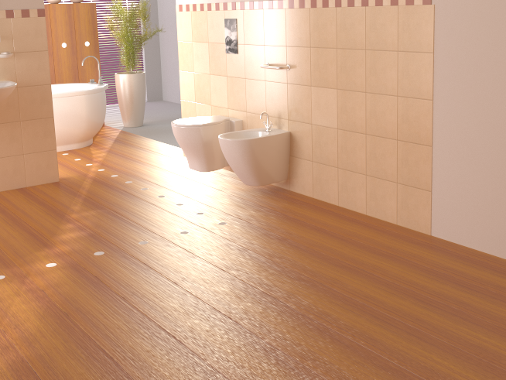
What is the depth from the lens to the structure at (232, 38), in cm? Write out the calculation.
Edge pixels: (230, 18), (232, 53)
Actual size across the line of sight: about 28.2 cm
Size in the image = sqrt((232 - 230)^2 + (53 - 18)^2) = 35 px
Focal length: about 690 px
Distance from the camera = focal length * actual size / size in the image = 690 * 28.2 / 35 = 555.9 cm
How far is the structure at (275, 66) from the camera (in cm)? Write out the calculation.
Edge pixels: (260, 65), (290, 67)
Actual size across the line of sight: about 22.2 cm
Size in the image = sqrt((290 - 260)^2 + (67 - 65)^2) = 30 px
Distance from the camera = focal length * actual size / size in the image = 690 * 22.2 / 30 = 510.6 cm
